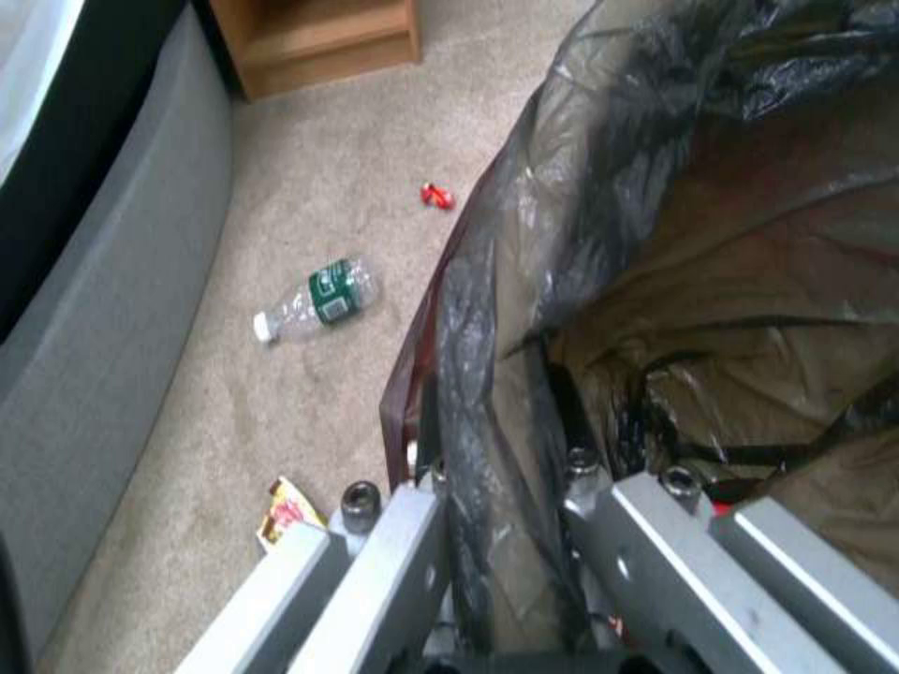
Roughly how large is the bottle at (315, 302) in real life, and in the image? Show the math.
Actual size ~ 18.7 cm
Endpoints: (256, 334), (370, 274)
Apparent size = sqrt((370 - 256)**2 + (334 - 274)**2) = 129 px
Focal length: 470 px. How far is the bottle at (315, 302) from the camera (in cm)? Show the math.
Distance = focal length * actual size / apparent size = 470 * 18.7 / 129 = 68.1 cm
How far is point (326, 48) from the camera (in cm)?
103.7
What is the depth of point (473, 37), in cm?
105.9
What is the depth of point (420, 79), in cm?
100.7
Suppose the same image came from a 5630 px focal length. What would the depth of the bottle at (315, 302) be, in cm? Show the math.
Distance = focal length * actual size / apparent size = 5630 * 18.7 / 129 = 816.1 cm
